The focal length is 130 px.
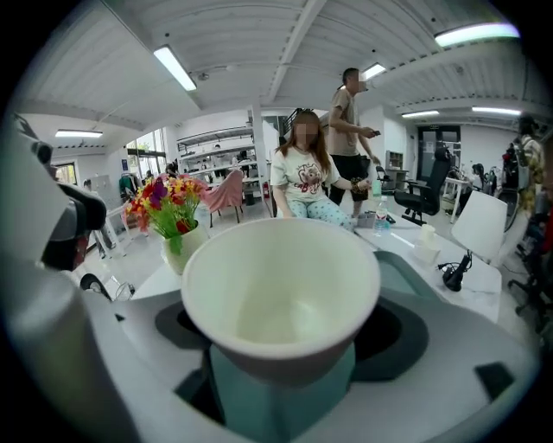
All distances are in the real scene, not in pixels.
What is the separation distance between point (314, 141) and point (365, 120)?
4.608m

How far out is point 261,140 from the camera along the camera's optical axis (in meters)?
3.145

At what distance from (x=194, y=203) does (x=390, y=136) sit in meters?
5.265

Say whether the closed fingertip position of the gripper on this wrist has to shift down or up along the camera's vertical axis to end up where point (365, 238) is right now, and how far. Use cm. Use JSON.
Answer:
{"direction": "down", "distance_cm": 5.1}

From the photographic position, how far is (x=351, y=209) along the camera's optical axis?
264.7 cm

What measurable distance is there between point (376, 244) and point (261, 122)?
379.4 centimetres

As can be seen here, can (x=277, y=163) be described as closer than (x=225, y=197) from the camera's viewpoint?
Yes

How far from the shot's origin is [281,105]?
3.116 metres

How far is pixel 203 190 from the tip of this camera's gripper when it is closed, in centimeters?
20.8

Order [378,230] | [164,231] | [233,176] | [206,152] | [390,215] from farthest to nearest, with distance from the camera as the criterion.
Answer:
[206,152] → [233,176] → [390,215] → [378,230] → [164,231]

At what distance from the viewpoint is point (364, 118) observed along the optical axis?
3316 millimetres

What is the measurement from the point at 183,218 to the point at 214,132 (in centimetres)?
342.9

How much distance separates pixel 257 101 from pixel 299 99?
1.206m

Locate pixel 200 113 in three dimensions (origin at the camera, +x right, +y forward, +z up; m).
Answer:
(-2.211, 2.697, 2.966)

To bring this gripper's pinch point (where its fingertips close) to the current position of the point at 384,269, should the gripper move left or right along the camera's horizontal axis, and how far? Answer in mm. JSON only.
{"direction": "right", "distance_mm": 184}

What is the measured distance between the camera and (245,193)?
3204 millimetres

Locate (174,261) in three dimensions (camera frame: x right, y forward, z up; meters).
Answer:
(-0.203, 0.203, -0.079)

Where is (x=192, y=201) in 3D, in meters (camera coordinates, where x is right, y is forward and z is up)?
(-0.165, 0.217, 0.036)

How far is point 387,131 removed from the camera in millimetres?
2913

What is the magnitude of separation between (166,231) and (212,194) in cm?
204.2

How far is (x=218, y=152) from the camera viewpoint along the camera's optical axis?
284.5cm

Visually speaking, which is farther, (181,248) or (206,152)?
(206,152)

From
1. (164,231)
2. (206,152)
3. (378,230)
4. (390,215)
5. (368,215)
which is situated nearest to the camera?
(164,231)

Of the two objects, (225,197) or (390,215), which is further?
(225,197)

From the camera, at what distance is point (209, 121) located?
5.086m

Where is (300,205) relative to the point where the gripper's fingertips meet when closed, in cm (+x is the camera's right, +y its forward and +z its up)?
(15.0, 81.5, 15.9)

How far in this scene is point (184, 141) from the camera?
247.3 centimetres
